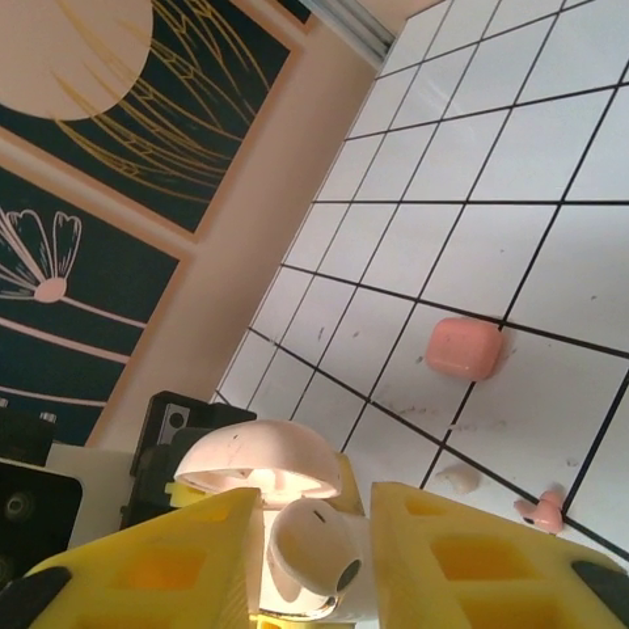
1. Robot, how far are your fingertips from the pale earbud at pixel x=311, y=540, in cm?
Approx. 0.7 cm
